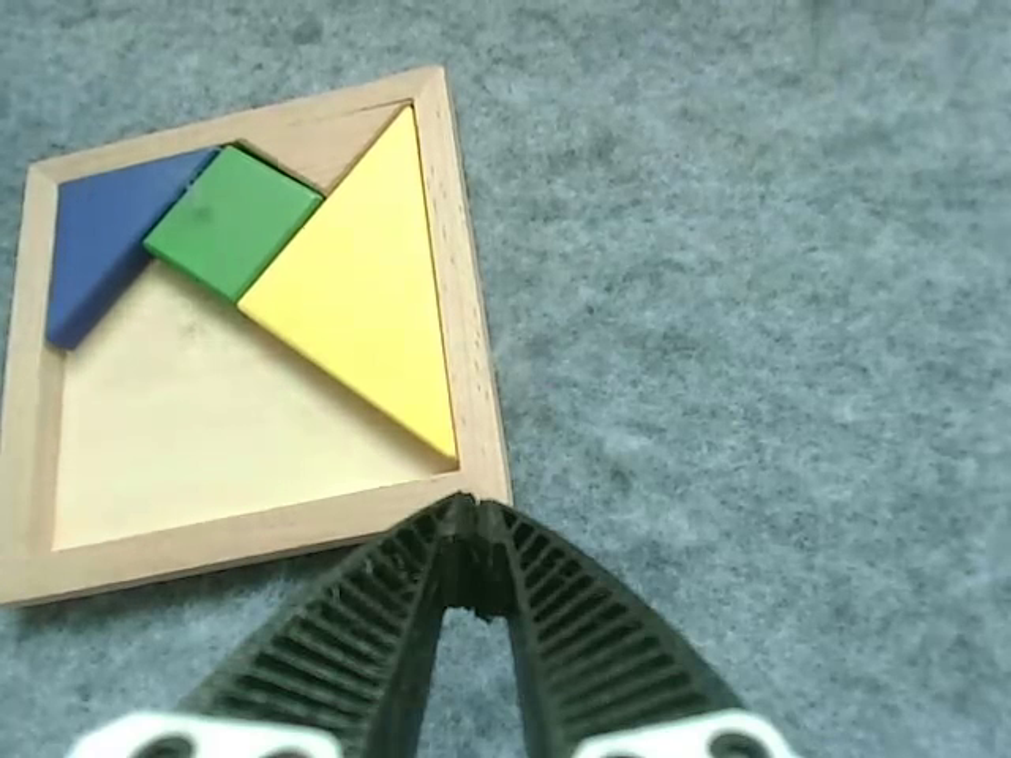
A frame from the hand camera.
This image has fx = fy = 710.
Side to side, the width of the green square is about 3.4 cm.
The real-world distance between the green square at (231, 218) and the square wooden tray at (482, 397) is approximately 8.2 cm.
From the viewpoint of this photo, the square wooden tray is 15.5 cm away.
